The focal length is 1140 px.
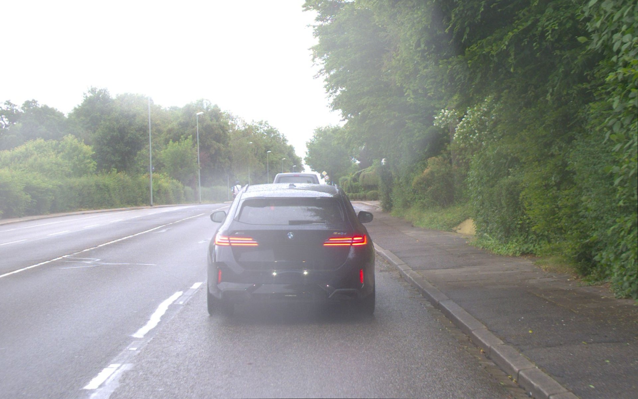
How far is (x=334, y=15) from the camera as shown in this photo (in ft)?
141

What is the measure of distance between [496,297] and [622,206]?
220 centimetres

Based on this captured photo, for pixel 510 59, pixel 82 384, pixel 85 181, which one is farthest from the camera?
pixel 85 181

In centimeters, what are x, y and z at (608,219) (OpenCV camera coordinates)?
(338, 28, 1319)

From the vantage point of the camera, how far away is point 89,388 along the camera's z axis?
842 cm

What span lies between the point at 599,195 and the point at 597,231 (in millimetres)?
1349

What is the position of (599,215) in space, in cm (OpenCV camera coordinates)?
(321, 23, 1295)

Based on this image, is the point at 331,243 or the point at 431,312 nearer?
the point at 331,243

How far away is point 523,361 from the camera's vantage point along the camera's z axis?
9.07m

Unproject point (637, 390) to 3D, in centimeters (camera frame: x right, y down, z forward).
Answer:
(214, 129, 761)

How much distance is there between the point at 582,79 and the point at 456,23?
1794 mm

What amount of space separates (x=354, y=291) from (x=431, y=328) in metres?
0.89

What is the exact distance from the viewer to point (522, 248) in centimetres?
2085

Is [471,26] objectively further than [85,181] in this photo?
No

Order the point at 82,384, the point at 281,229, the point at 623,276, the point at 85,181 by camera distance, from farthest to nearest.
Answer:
1. the point at 85,181
2. the point at 623,276
3. the point at 281,229
4. the point at 82,384

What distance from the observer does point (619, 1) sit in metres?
10.8

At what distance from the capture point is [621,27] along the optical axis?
10594mm

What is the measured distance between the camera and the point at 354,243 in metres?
11.7

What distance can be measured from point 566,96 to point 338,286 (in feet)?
13.2

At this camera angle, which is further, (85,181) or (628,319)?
(85,181)

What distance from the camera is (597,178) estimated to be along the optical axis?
12.4 meters

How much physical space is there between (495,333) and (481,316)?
1.12 meters

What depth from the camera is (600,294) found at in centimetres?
1361
